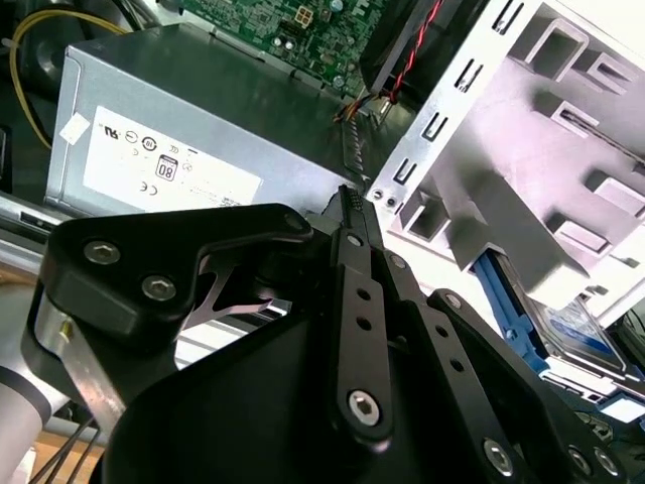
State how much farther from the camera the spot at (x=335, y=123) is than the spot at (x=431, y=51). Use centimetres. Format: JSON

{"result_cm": 9.4}

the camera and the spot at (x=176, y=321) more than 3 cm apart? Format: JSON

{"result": true}

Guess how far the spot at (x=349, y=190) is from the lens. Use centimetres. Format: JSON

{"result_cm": 16.4}

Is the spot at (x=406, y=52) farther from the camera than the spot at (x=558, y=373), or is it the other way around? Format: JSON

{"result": "spot at (x=558, y=373)"}

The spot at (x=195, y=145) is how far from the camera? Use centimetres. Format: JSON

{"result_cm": 18.1}

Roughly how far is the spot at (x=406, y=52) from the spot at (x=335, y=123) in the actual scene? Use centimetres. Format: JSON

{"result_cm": 9.7}

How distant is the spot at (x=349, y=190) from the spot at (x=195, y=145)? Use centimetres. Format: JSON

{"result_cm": 7.4}

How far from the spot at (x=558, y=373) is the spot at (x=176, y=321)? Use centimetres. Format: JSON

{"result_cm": 26.7}

